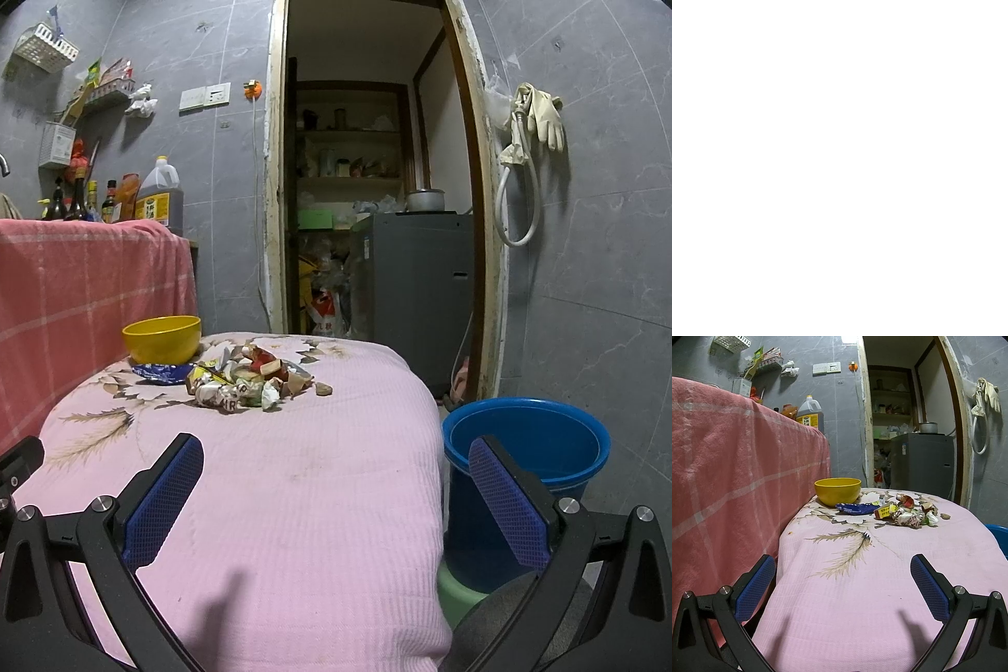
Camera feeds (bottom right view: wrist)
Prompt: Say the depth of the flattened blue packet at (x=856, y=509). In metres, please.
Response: 0.389 metres

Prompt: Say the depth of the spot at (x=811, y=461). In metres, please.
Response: 0.505 metres

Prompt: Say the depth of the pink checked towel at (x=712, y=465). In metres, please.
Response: 0.119 metres

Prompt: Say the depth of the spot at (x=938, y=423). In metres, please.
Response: 1.336 metres

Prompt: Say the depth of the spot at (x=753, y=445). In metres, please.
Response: 0.191 metres

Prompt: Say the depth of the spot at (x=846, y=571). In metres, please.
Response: 0.184 metres

